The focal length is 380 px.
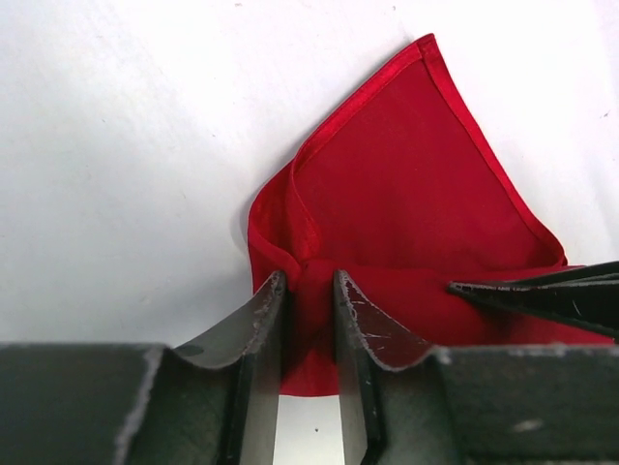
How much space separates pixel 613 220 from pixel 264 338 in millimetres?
347

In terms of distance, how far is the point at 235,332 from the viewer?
86mm

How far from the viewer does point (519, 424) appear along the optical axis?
0.095 feet

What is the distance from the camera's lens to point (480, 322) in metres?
0.19

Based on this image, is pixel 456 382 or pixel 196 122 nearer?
pixel 456 382

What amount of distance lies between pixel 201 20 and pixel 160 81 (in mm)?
31

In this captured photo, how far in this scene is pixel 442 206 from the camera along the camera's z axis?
201 mm

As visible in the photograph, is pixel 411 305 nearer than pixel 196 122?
No

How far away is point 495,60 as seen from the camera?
0.774 ft

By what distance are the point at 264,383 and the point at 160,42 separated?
12.4cm

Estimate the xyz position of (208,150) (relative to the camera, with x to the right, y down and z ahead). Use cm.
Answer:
(-3.8, -3.2, 14.2)

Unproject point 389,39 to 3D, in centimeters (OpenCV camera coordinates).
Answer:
(4.1, -10.0, 19.0)

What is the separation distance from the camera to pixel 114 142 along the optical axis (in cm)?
12.6

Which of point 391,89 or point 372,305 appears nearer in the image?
point 372,305

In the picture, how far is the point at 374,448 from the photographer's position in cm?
6.3

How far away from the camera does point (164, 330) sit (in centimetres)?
13.0

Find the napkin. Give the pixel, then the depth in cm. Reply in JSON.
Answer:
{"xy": [406, 184], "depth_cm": 18.9}

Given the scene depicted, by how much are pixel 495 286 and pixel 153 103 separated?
0.16 metres
